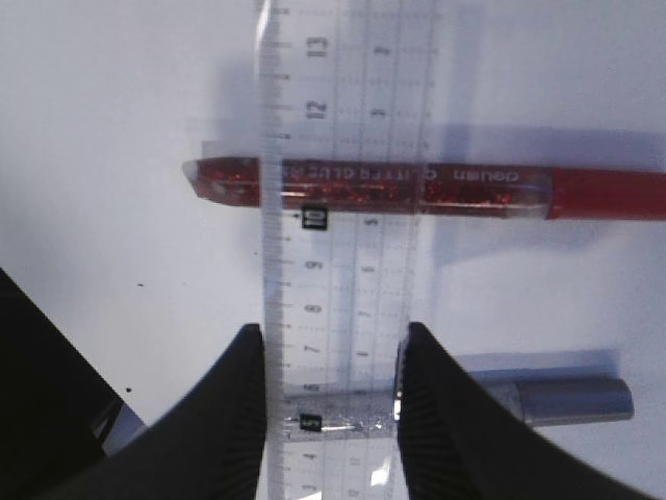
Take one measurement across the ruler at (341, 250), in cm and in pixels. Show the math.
Physical size ≈ 3.3 cm
Endpoints: (263, 250), (414, 250)
Size in the image = 414 − 263 = 151 px
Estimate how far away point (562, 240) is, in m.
0.149
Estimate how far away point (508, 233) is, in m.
0.151
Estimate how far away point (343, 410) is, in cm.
12.5
